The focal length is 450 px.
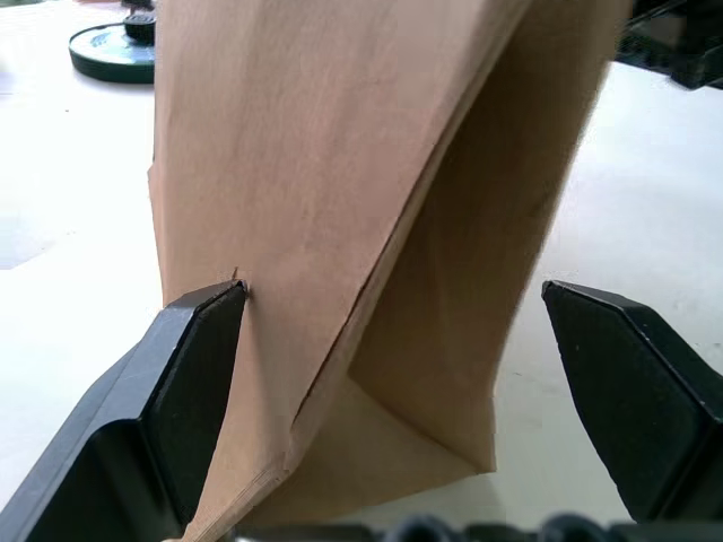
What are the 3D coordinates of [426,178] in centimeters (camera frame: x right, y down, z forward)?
(1.0, -1.5, 6.7)

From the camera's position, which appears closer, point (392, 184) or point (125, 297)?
point (392, 184)

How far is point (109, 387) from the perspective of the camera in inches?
2.48

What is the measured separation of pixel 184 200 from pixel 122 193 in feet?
0.39

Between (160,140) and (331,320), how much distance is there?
121 millimetres

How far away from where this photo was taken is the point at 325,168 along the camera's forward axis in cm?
8.4

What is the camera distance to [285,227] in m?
0.09

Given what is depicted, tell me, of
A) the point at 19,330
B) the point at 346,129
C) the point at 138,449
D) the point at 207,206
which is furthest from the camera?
the point at 19,330

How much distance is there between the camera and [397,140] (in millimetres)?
71

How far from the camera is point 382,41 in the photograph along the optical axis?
74mm

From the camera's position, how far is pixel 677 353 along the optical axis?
69mm

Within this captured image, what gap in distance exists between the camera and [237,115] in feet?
0.36

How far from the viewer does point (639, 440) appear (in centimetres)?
7.2

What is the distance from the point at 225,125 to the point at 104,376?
75mm

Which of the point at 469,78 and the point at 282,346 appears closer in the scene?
the point at 469,78

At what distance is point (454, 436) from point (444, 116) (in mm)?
105

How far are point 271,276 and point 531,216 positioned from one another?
56 millimetres

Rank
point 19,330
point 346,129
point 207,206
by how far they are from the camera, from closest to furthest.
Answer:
point 346,129 < point 207,206 < point 19,330

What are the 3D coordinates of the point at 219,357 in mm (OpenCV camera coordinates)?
(-25, 14, 81)

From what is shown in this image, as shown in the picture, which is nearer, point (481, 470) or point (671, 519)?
point (671, 519)

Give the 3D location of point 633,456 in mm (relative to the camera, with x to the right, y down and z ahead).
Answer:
(45, 29, 74)

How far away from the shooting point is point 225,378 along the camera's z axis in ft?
0.27
